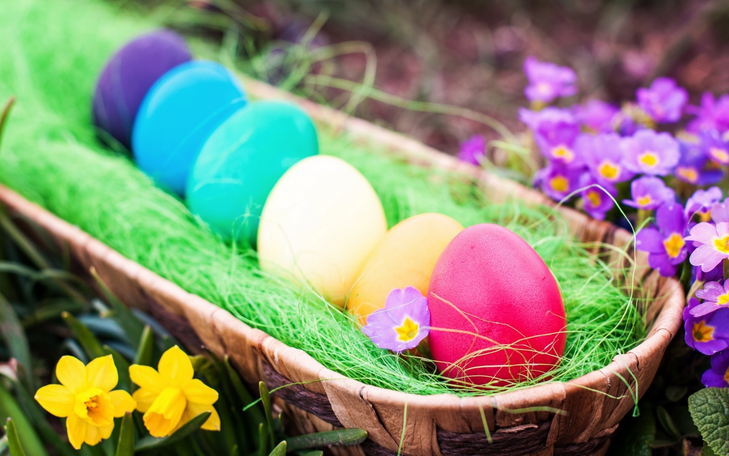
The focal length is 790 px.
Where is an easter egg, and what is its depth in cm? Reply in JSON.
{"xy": [493, 309], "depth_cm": 23.8}
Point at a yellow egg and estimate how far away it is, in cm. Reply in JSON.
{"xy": [321, 225], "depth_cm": 28.4}
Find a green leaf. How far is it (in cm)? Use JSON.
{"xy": [327, 439], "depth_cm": 24.5}
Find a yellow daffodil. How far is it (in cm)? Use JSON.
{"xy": [86, 398], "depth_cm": 23.7}
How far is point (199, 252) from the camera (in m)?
0.313
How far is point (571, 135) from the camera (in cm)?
31.4
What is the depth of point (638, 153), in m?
0.292
